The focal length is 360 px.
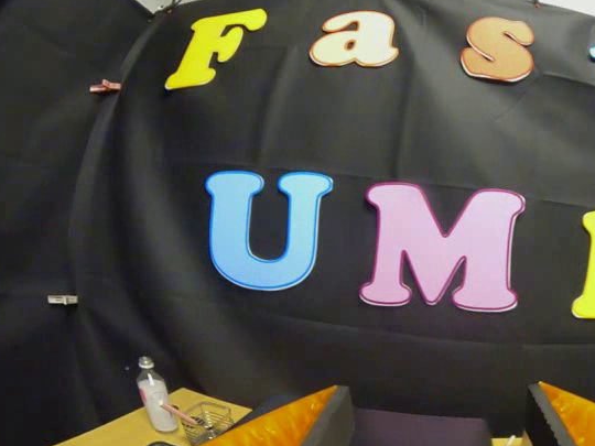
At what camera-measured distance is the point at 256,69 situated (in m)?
0.942

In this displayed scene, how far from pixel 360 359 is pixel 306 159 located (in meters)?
0.551

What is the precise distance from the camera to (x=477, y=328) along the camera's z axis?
683 mm

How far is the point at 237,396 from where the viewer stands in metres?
0.865

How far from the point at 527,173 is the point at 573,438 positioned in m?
0.792

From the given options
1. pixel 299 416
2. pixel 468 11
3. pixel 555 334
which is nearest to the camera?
pixel 299 416

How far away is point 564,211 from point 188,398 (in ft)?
3.735

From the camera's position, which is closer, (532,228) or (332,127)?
(532,228)

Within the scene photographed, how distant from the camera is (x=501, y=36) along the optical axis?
74.9cm

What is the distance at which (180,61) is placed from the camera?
3.444ft

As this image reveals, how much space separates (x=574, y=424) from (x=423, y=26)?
104.4 centimetres

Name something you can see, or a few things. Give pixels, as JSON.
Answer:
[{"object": "small clear bottle", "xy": [154, 395]}, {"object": "wire basket", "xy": [206, 421]}]

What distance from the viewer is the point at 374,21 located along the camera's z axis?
860 millimetres

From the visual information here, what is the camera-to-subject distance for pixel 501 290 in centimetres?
67.6

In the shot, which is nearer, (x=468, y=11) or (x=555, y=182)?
(x=555, y=182)

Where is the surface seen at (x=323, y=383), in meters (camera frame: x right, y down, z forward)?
(0.034, 0.436, 0.792)

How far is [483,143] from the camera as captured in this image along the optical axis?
73.2 centimetres

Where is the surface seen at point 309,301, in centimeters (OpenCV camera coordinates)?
(2.0, 20.4, 82.2)
